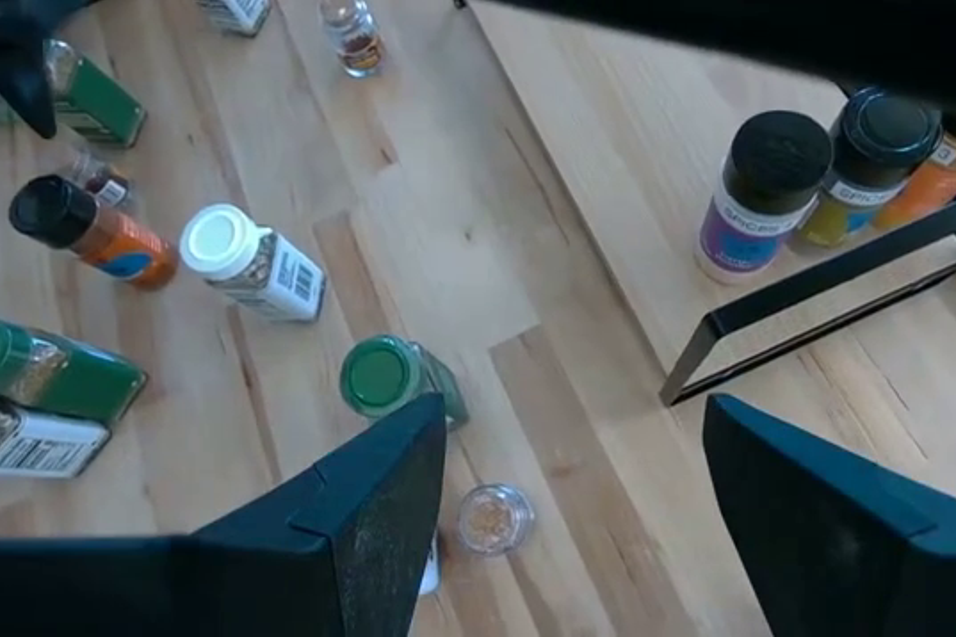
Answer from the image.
Input: Determine which of the dark-lidded jar near [887, 129] and the orange-labelled jar near [59, 216] is closer to the gripper's fingertips and name it.
Output: dark-lidded jar
Input: Which way across the photo must the orange-labelled jar near [59, 216] be dragged so that it reaches the black-lidded jar near [780, 157]? Answer right or left.
Output: right
Input: For the gripper to avoid the black-lidded jar near [780, 157], is the correct image-space direction down or up?
Output: down
